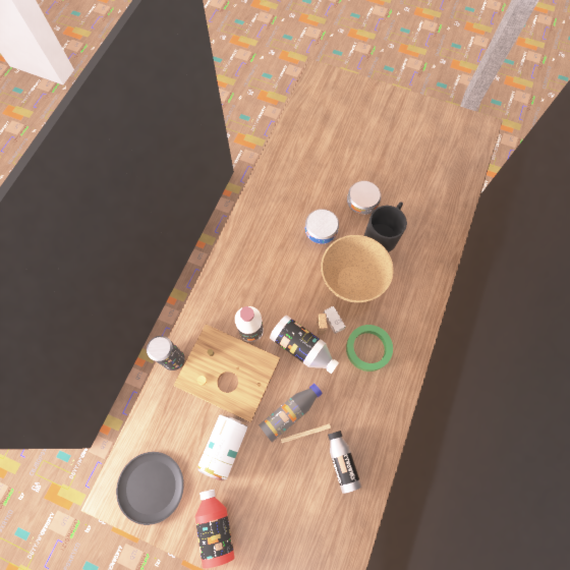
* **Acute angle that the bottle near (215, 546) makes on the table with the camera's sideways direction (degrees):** 77
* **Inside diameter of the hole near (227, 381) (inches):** 1.9
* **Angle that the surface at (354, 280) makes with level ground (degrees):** 0
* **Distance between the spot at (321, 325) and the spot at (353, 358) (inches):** 4.3
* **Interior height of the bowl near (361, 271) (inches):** 3.4
